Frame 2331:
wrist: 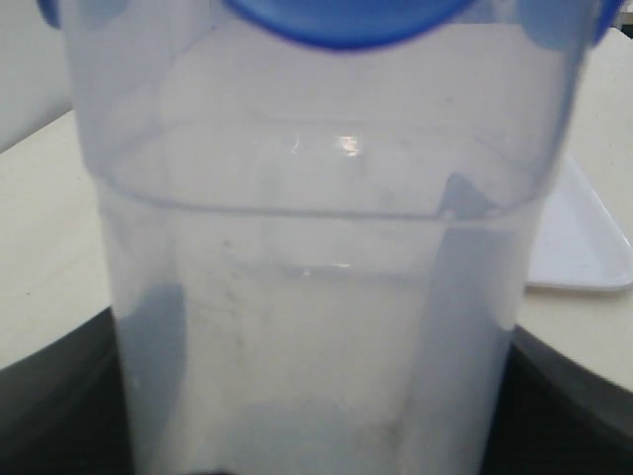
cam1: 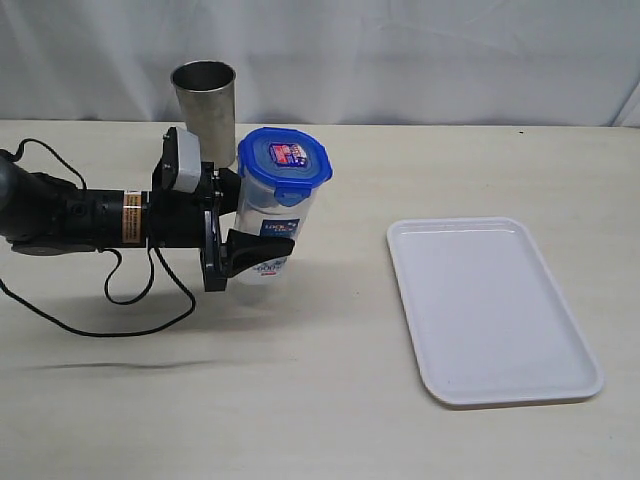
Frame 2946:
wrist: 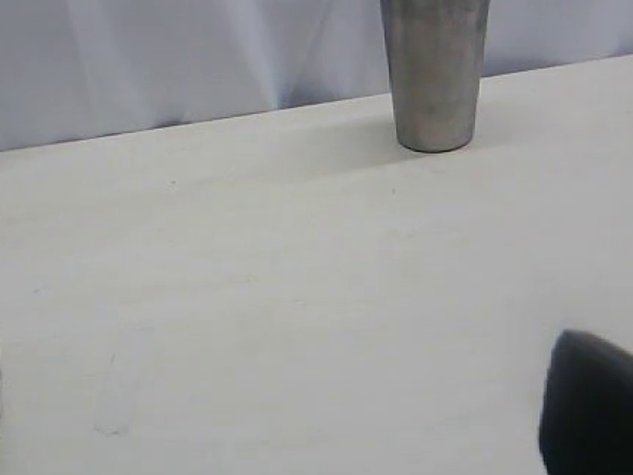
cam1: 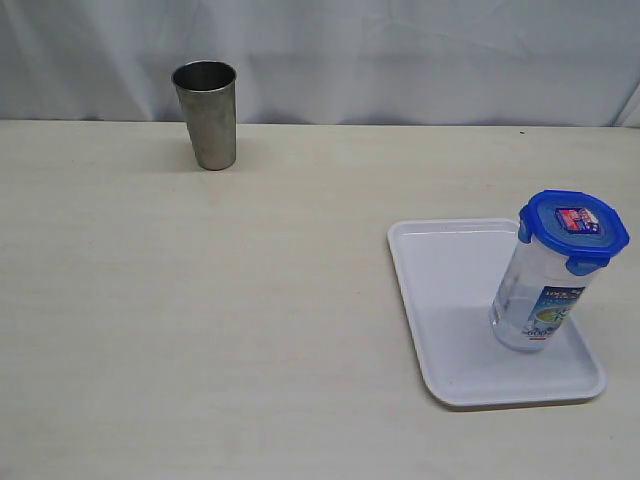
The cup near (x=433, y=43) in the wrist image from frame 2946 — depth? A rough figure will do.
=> 51 cm
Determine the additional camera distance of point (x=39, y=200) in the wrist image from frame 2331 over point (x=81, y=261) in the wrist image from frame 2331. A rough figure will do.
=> 7 cm
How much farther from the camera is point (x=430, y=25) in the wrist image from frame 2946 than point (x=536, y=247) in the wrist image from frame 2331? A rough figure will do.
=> 19 cm
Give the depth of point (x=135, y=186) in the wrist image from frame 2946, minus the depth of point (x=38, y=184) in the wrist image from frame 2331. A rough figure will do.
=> 17 cm
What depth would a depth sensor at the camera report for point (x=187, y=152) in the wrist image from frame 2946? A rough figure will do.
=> 61 cm
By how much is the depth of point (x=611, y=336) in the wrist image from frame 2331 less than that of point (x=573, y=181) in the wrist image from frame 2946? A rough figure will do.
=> 26 cm
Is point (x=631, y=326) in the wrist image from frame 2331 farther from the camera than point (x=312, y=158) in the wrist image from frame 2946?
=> no
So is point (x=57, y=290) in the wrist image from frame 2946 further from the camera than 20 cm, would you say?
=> yes
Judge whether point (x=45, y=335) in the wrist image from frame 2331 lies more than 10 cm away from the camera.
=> yes
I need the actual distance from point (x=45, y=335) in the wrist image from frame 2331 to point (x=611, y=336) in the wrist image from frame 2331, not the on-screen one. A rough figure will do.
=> 30 cm
